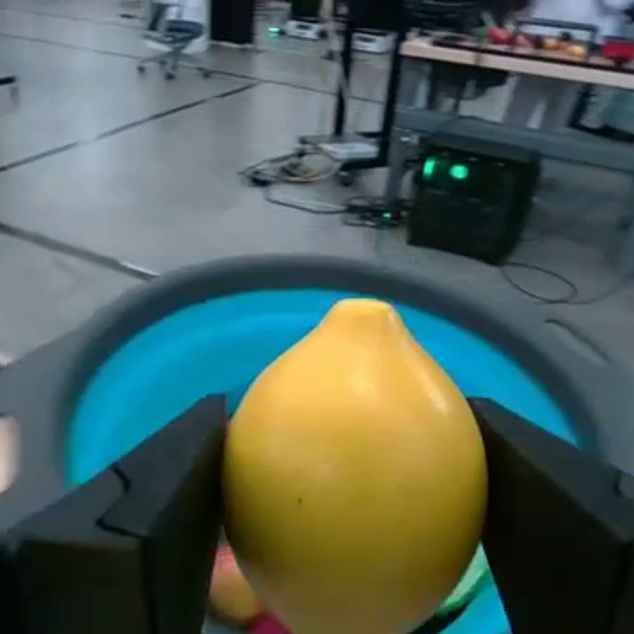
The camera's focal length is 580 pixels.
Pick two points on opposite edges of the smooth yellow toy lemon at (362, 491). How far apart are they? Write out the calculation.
Actual span ≈ 4.3 cm
Edges: (258, 378), (452, 590)
Apparent span = √((452 - 258)² + (590 - 378)²) = 287 px
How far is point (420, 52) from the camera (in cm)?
243.9
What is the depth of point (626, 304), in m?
2.412
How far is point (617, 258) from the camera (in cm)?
277.8
